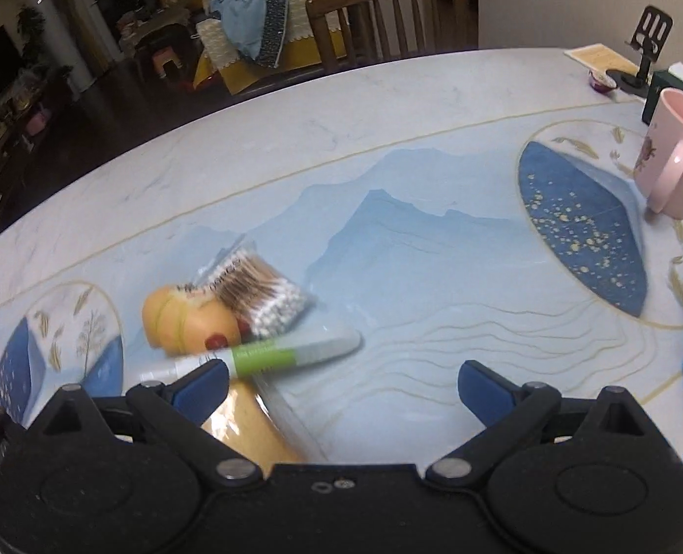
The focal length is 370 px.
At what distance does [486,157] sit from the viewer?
304 mm

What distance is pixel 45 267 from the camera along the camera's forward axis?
0.355 m

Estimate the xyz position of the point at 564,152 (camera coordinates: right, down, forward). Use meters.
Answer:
(0.215, -0.122, 0.294)

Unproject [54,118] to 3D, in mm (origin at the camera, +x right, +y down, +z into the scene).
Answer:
(-2934, -1622, 2632)

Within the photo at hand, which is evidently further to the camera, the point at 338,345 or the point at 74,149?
the point at 74,149

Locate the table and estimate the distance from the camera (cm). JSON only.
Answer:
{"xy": [402, 179], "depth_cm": 30.6}

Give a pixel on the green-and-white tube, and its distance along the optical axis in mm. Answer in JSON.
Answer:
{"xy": [275, 358], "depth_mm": 205}

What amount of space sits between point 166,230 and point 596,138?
45.0 centimetres

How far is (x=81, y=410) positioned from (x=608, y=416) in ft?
0.425

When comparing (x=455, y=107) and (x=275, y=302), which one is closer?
(x=275, y=302)

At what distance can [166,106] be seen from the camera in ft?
6.955

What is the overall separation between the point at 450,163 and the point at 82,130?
10.909 ft

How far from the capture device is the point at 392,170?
313 mm

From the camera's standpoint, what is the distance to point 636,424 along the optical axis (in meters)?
0.062

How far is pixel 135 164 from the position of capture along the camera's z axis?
16.43 inches

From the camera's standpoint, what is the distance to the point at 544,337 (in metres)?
0.211

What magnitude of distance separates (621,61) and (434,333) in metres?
0.563

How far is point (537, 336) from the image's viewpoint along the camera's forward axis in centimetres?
21.2

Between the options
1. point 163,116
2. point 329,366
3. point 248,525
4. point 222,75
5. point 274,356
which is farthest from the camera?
point 163,116
